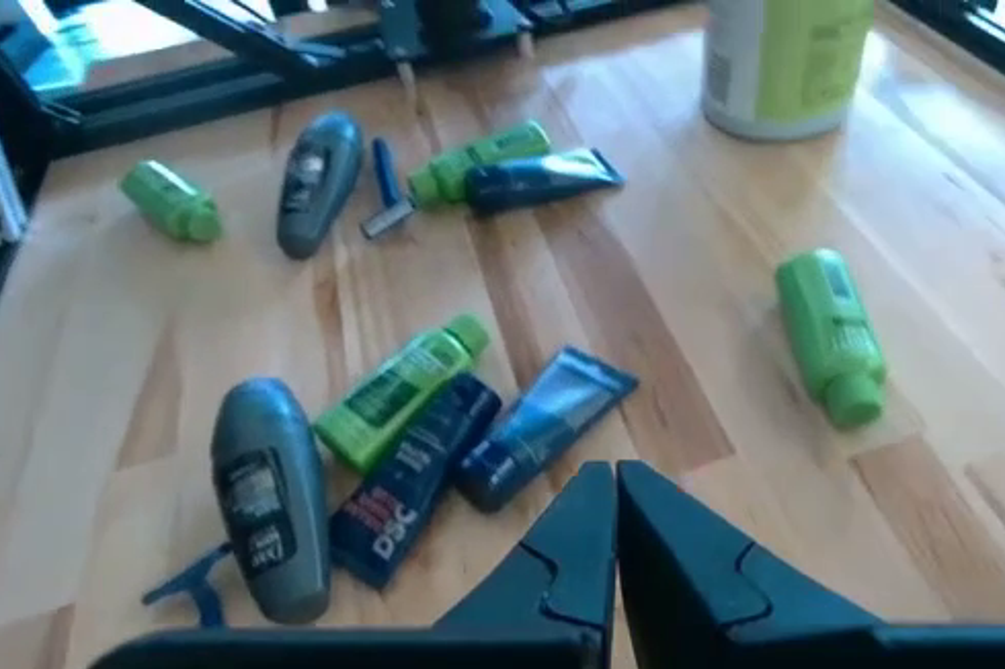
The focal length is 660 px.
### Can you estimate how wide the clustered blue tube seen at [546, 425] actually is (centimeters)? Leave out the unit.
3

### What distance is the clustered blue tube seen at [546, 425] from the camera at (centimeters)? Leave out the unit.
30

